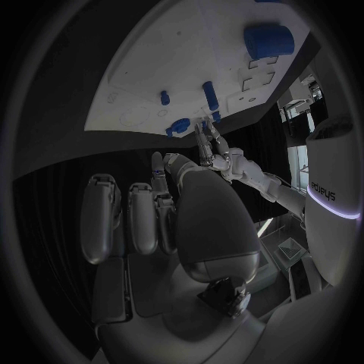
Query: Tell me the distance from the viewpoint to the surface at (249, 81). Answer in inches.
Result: 5 in
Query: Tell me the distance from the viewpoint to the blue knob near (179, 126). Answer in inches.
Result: 11 in
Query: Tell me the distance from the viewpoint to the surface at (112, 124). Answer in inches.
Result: 6 in
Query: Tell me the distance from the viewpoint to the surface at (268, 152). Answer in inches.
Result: 42 in
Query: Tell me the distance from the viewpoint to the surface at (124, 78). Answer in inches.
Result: 3 in
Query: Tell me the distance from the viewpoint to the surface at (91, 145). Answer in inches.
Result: 7 in
